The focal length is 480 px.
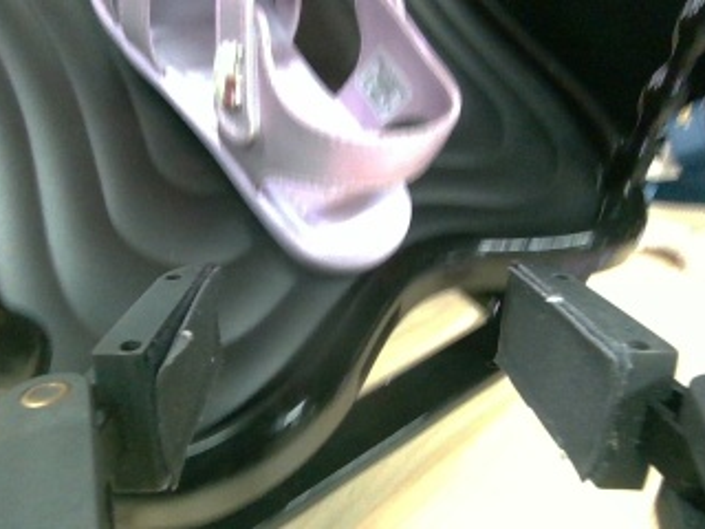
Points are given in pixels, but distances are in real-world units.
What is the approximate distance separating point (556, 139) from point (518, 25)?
68mm

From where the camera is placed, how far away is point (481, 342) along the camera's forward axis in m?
0.273

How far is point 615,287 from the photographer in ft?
1.099

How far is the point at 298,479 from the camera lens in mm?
209

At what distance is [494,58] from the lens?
0.823ft

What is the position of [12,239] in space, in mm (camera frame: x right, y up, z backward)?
(-106, 8, -140)

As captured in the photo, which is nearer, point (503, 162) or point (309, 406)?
point (309, 406)

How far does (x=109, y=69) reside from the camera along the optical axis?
17.5 centimetres

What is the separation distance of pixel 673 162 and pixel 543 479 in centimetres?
22.5

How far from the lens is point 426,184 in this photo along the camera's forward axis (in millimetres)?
201

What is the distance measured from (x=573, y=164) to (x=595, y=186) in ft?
0.047

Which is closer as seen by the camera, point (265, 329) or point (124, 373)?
point (124, 373)

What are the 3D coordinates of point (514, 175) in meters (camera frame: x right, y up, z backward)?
(0.072, 0.040, -0.221)

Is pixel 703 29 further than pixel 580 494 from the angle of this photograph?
No

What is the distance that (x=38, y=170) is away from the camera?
0.151m

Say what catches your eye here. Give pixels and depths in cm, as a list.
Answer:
- sandal [311,122]: 12.3 cm

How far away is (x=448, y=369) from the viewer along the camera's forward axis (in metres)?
0.259

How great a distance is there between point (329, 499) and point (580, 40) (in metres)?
0.247
